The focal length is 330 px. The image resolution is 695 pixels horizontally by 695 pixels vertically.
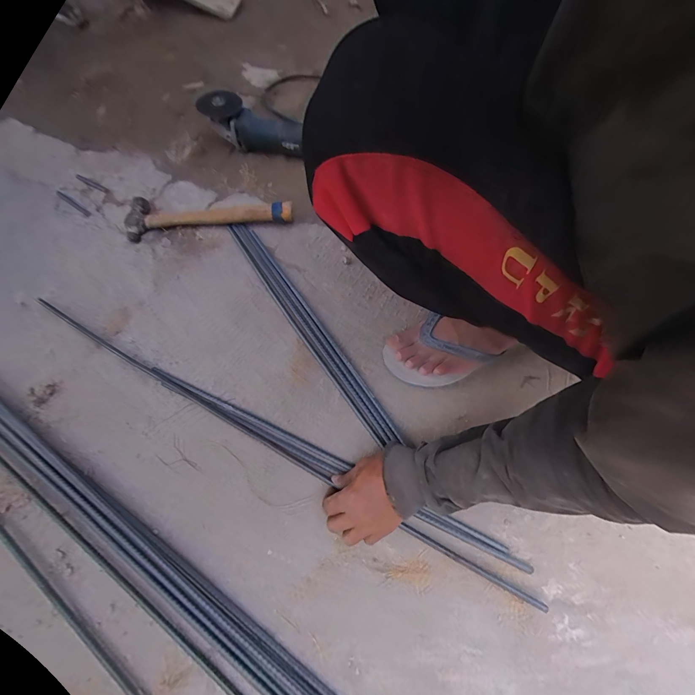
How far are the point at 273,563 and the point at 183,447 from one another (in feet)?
0.717

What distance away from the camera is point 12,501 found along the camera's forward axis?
0.493m

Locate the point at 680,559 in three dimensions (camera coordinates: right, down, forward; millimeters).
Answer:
(437, 278, 428)

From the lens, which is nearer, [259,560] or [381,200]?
[381,200]

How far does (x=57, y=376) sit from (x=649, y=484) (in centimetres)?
76.5

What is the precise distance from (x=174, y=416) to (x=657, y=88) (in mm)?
613

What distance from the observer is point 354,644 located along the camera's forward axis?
40.5 centimetres

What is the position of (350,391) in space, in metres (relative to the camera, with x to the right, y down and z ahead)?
(0.005, 0.070, 0.527)

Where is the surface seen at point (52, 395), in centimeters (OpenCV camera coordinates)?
(-49.8, 8.0, 55.3)

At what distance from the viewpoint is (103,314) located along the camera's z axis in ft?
1.991

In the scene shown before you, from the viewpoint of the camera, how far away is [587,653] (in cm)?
39.4

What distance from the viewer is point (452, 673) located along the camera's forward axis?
39.2 cm

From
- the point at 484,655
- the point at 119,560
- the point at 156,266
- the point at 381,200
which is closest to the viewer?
the point at 381,200

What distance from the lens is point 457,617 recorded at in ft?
1.356

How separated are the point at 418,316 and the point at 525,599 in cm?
41.9

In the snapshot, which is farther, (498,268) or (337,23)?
(337,23)

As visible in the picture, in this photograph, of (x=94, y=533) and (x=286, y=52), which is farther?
(x=286, y=52)

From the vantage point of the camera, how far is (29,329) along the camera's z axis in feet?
2.027

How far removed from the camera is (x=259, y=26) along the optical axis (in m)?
1.077

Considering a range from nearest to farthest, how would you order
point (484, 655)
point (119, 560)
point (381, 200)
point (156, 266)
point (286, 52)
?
point (381, 200)
point (484, 655)
point (119, 560)
point (156, 266)
point (286, 52)

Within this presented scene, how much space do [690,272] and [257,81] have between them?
1107mm

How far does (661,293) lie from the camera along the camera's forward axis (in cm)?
16.4

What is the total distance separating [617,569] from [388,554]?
0.976ft
